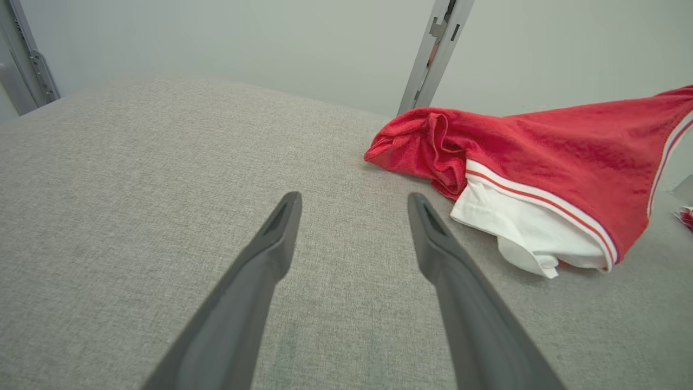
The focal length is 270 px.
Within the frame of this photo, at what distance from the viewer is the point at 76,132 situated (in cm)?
24.1

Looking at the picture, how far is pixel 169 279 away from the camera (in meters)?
0.157

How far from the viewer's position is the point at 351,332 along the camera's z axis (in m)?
0.157

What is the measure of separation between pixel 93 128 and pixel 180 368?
1.023 feet

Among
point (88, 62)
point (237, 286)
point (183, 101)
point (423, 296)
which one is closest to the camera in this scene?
point (237, 286)

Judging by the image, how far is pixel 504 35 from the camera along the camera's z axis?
597mm

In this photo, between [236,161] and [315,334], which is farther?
[236,161]

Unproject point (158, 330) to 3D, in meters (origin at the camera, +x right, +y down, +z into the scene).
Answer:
(-0.102, 0.079, 0.137)

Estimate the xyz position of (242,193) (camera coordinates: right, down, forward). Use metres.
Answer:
(-0.087, 0.006, 0.218)

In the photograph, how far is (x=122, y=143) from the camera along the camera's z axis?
0.239 meters

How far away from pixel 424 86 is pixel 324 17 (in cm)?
29.5

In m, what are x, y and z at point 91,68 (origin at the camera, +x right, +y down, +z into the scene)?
(-0.692, -0.317, 0.674)

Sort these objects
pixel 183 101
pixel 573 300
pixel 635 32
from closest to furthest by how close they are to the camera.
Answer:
pixel 573 300, pixel 183 101, pixel 635 32

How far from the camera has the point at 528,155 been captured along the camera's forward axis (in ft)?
0.740

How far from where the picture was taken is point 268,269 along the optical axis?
0.243 feet

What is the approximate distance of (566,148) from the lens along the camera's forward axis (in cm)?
23.2

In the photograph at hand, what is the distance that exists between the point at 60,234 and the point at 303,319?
0.169 m

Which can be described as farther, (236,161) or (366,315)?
(236,161)

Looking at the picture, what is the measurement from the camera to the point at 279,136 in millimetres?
292

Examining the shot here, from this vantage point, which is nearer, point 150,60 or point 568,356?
point 568,356

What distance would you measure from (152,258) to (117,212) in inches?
2.07

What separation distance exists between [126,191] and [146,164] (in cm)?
3.4
